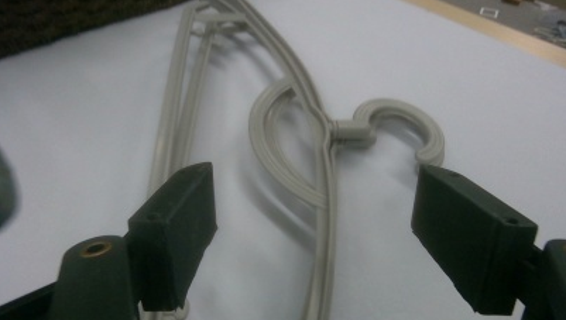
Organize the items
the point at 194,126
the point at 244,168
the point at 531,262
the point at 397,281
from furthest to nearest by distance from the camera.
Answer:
the point at 194,126 > the point at 244,168 > the point at 397,281 > the point at 531,262

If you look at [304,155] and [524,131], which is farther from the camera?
[524,131]

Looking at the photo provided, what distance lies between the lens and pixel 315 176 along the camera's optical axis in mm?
211

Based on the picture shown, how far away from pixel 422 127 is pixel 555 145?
0.110 m

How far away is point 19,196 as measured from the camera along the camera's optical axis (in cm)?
19.4

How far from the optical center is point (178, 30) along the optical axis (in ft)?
0.971

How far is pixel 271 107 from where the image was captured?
22.5cm

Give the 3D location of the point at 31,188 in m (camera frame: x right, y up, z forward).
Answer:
(-0.162, -0.018, 0.198)

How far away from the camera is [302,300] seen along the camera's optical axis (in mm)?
161

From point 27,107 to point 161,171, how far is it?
138mm

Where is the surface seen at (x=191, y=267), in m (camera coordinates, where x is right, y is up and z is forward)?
(-0.024, -0.028, 0.080)

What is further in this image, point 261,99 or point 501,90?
point 501,90

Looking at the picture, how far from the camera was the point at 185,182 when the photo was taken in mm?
86

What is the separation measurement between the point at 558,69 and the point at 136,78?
40.8 cm

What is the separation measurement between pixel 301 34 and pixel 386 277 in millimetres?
258

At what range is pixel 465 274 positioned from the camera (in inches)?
3.01

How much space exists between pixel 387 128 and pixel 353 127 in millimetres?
52

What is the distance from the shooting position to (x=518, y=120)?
0.834 feet

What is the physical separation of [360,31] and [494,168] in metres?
0.201

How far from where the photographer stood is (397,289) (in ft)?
0.545

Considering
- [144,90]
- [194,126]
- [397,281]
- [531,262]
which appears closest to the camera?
[531,262]

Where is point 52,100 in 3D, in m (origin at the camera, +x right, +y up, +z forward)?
(-0.188, 0.049, 0.251)

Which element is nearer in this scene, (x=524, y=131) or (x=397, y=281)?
(x=397, y=281)
